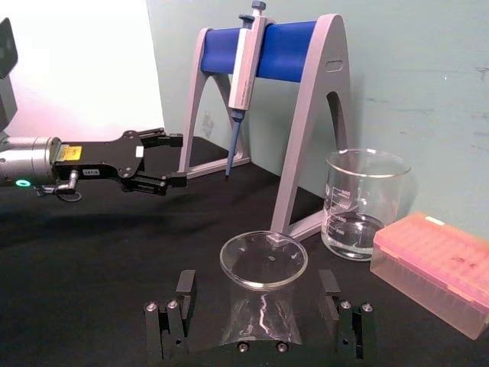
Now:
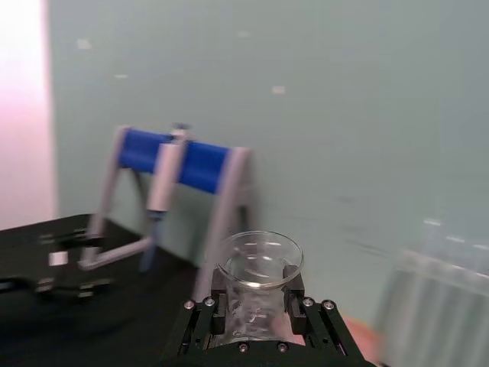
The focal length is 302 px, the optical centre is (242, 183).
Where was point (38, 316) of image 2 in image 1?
[138, 211]
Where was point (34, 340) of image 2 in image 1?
[133, 228]
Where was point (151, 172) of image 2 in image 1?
[231, 71]
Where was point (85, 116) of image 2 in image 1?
[178, 35]
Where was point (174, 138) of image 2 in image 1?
[248, 20]
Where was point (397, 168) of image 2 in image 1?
out of view
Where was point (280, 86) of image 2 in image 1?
out of view
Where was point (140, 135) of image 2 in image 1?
[220, 32]
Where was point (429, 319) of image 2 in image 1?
out of view
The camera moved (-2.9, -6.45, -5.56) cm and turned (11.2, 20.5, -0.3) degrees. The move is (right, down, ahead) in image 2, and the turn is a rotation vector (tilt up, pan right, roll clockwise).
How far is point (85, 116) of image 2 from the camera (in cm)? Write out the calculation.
Match in image 1: (178, 35)
Lens distortion: small
With the camera's turn undone = (178, 35) rotated by (-11.2, -20.5, 0.3) degrees = (61, 86)
Parallax in y = 86 − 116 = -30 px
Pixels from centre = 86 − 183 = -97 px
Depth = (focal length × move down − pixels from centre × move ahead) / parallax = (302 × (-6.45) − (-97) × (-5.56)) / (-30) = (-1947.9 − 539.32) / (-30) = -2487.22 / (-30) = 82.9 cm
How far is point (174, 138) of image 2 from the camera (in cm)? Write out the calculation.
Match in image 1: (248, 20)
Lens distortion: small
With the camera's turn undone = (248, 20) rotated by (-11.2, -20.5, 0.3) degrees = (140, 83)
Parallax in y = 83 − 138 = -55 px
Pixels from centre = 83 − 183 = -100 px
Depth = (focal length × move down − pixels from centre × move ahead) / parallax = (302 × (-6.45) − (-100) × (-5.56)) / (-55) = (-1947.9 − 556) / (-55) = -2503.9 / (-55) = 45.5 cm
